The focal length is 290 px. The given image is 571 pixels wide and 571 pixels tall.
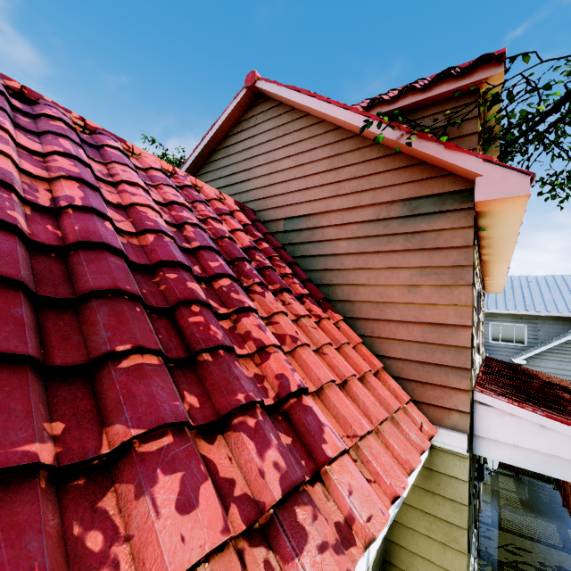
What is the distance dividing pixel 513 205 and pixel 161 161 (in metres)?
4.67

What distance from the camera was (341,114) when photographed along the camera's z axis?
4.64 m

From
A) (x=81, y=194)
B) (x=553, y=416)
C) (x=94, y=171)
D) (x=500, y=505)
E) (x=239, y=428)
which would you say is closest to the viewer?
(x=239, y=428)

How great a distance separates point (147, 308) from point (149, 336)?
351 millimetres

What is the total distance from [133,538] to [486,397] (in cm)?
369

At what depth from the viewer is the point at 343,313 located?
4.41 meters

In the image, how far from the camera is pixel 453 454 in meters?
3.36

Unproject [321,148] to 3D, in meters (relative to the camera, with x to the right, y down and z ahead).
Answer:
(0.65, -2.45, 5.12)

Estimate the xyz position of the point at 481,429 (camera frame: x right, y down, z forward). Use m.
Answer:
(2.25, 1.66, 3.28)

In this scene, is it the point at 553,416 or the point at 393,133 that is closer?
the point at 553,416

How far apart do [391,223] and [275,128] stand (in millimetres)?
3372

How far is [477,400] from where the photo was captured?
3.33m

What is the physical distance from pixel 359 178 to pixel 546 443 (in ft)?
13.2

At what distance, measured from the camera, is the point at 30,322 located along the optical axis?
4.09ft

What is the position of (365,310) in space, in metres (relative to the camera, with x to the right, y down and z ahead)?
(1.18, 0.36, 4.22)

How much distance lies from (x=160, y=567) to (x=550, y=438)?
3.80m

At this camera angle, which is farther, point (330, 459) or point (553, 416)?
point (553, 416)

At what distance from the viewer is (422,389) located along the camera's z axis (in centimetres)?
364

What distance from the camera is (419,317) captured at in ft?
12.4

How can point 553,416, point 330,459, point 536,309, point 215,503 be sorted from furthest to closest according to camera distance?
point 536,309
point 553,416
point 330,459
point 215,503

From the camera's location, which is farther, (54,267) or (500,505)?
(500,505)

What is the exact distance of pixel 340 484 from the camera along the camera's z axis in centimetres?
172

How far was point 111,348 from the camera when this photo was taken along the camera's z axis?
1356 mm
